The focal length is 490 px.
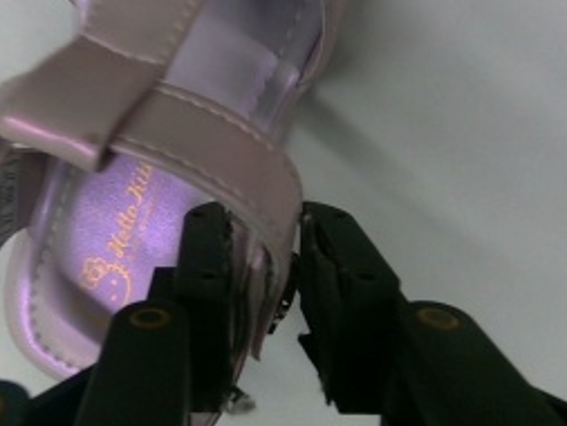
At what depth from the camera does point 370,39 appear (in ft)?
0.42

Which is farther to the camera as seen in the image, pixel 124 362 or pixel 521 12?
pixel 521 12

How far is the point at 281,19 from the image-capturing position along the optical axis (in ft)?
0.34

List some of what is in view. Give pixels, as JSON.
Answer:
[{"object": "sandal", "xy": [128, 119]}]

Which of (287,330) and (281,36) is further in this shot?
(287,330)

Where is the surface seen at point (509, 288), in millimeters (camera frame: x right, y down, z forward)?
(63, 21, 145)

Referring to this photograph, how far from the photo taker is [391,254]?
14.1 centimetres

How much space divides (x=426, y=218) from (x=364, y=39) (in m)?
0.05

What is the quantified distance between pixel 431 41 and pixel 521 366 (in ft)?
0.31

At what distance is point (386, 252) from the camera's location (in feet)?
0.46

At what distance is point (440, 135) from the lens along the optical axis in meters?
0.14

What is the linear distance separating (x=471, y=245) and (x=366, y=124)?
4.5cm

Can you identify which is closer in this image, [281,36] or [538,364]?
[281,36]

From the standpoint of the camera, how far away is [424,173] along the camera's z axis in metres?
0.14

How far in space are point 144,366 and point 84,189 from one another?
5.5 cm

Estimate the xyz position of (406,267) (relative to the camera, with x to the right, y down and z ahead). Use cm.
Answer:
(3.4, 1.5, 14.2)

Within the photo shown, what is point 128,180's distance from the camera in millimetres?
103

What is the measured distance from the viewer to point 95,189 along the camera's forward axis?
0.10m
